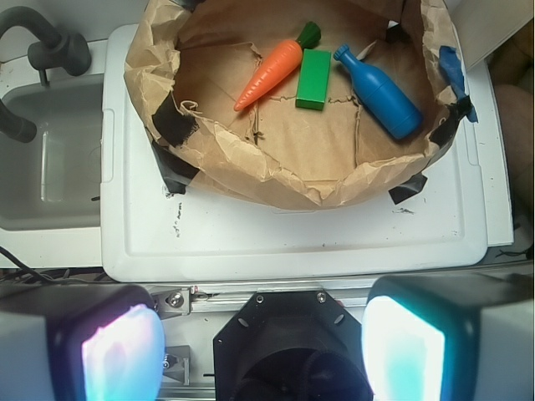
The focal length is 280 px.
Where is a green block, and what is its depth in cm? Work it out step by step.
Pixel: (314, 66)
Endpoints: (299, 77), (327, 81)
Apparent size = √((327 - 299)² + (81 - 77)²) = 28 px
Physical size ≈ 2.9 cm
Depth = focal length · physical size / apparent size = 280 · 2.9 / 28 = 29.0 cm
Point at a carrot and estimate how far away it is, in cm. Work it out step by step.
Pixel: (282, 60)
Endpoints: (267, 58), (285, 77)
Apparent size = √((285 - 267)² + (77 - 58)²) = 26 px
Physical size ≈ 2.6 cm
Depth = focal length · physical size / apparent size = 280 · 2.6 / 26 = 28.0 cm
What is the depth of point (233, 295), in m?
0.28
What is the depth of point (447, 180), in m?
0.28
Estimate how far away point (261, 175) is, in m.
0.17
